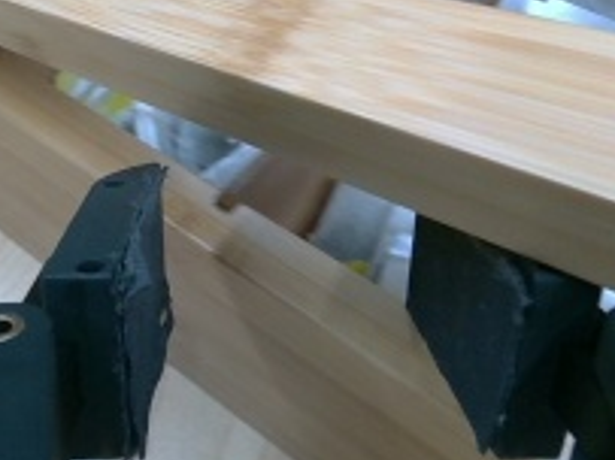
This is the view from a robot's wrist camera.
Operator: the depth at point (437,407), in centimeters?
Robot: 9.4
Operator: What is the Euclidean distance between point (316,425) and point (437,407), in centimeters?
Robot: 4.9
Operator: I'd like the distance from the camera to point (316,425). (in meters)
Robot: 0.138
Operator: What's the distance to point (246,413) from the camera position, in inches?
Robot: 6.4
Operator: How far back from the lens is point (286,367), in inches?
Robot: 5.0
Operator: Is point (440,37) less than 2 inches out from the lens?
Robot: Nope
